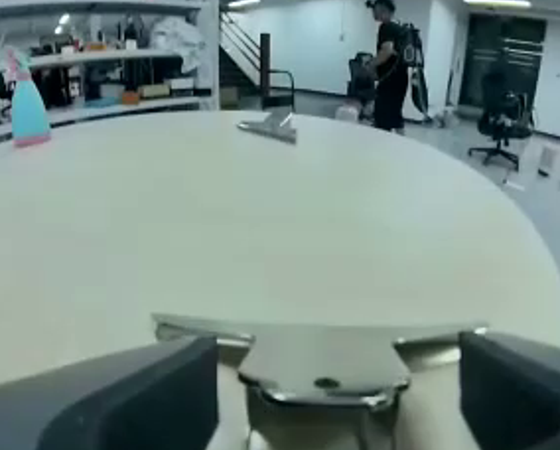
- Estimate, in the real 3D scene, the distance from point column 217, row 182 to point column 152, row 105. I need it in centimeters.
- 215.0 cm.
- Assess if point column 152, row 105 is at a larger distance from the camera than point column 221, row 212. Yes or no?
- Yes.
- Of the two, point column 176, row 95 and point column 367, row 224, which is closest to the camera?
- Point column 367, row 224.
